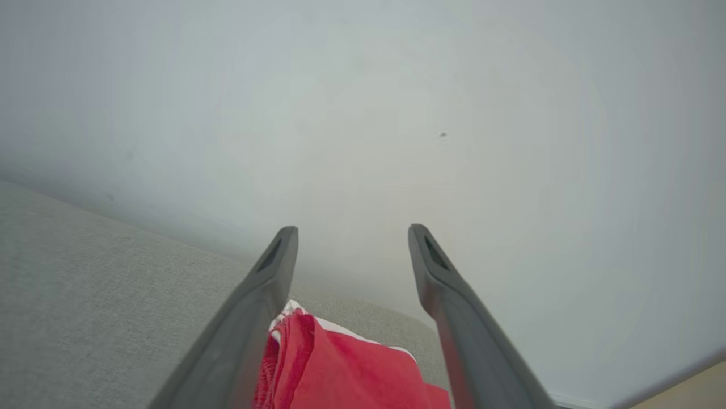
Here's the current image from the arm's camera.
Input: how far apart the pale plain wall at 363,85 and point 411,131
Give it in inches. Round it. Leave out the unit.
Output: 3
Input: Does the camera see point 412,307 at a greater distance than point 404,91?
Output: Yes
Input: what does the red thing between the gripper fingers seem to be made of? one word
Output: fabric
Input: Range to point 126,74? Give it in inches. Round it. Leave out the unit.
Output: 13
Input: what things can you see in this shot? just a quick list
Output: gripper fingers, red and white cloth, grey padded surface, wall
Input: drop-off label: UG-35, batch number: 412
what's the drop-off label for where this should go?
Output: the drop-off label is UG-35.
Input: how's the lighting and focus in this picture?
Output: the light is soft and a bit dim, and the picture looks slightly soft or blurry in places.
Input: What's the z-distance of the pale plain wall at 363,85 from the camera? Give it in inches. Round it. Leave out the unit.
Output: 13
